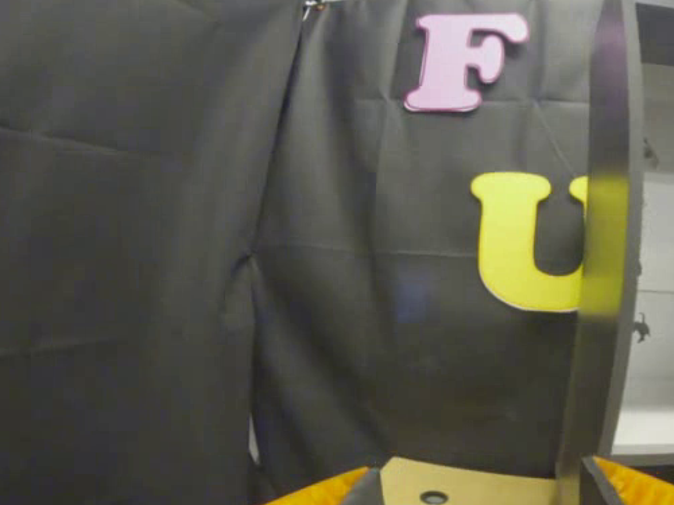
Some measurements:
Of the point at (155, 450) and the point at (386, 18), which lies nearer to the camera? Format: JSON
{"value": "point at (155, 450)"}
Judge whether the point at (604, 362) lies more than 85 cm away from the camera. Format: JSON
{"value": false}
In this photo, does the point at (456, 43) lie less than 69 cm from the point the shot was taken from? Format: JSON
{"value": false}
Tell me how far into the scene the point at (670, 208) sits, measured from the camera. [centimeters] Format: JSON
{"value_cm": 54.2}
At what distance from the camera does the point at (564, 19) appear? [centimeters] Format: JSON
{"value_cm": 81.4}
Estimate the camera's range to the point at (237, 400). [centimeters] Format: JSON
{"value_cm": 95.3}
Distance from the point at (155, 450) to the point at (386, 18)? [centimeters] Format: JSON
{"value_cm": 128.7}
